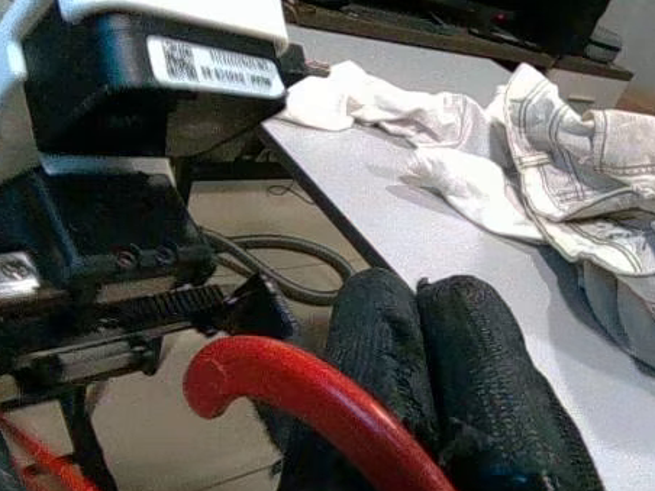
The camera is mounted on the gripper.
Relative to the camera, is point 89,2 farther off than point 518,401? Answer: yes
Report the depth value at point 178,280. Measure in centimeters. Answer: 15.3
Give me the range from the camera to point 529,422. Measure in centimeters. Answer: 5.9
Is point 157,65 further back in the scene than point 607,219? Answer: no
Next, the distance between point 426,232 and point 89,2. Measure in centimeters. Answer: 39.6
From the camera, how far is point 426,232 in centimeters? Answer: 47.2
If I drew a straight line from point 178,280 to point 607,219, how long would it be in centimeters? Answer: 45.5
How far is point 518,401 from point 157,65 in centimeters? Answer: 7.6
